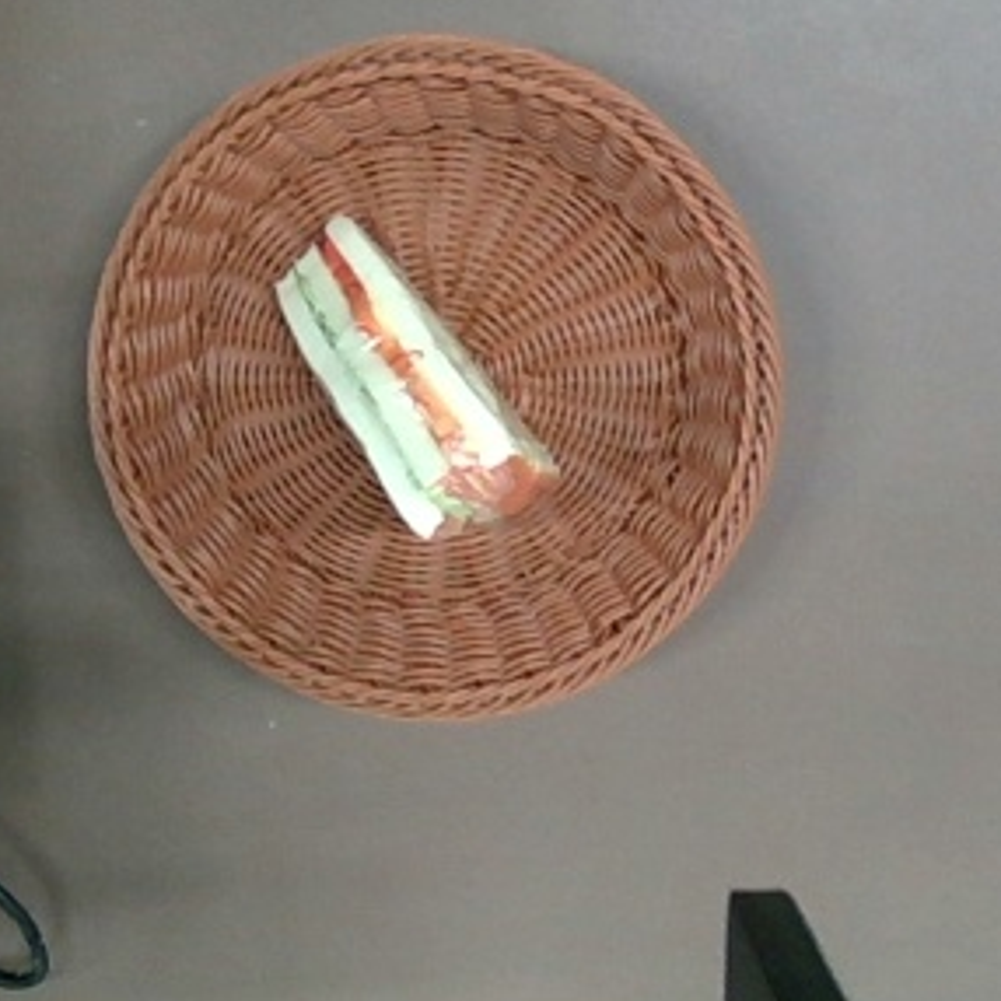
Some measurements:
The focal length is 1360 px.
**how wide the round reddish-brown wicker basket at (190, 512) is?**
~29.3 centimeters

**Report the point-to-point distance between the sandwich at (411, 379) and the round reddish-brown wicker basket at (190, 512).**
~14.1 centimeters

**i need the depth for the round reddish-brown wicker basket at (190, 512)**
~60.5 centimeters

